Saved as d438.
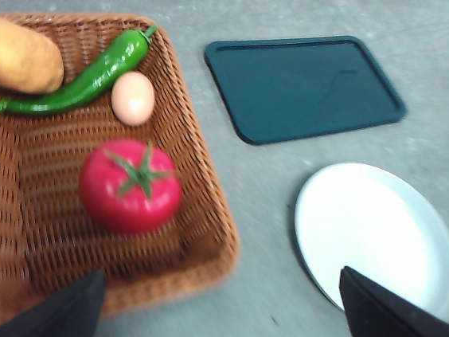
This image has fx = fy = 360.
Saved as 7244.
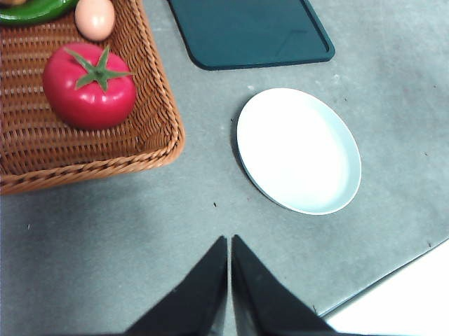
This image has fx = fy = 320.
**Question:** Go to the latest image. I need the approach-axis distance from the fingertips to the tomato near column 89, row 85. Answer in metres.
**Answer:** The tomato near column 89, row 85: 0.187 m.

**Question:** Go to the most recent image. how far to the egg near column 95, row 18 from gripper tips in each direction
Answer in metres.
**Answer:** 0.150 m left, 0.103 m up and 0.285 m forward in the hand's frame.

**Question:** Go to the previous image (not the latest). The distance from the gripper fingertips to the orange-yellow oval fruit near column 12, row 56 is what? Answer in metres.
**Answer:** About 0.282 m straight-line.

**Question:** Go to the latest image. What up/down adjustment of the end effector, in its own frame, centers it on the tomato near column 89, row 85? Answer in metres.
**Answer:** It's 0.040 m up.

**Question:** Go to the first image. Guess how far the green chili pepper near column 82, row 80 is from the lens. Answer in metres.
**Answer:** I'd estimate 0.363 m.

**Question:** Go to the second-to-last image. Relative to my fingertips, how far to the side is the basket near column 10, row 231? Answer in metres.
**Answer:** Probably 0.174 m left.

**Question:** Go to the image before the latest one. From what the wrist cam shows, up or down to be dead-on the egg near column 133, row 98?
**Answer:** It has to go up to point at the egg near column 133, row 98.

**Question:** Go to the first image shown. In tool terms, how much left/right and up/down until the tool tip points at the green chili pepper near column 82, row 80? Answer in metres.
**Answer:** Go 0.142 m left and 0.048 m up.

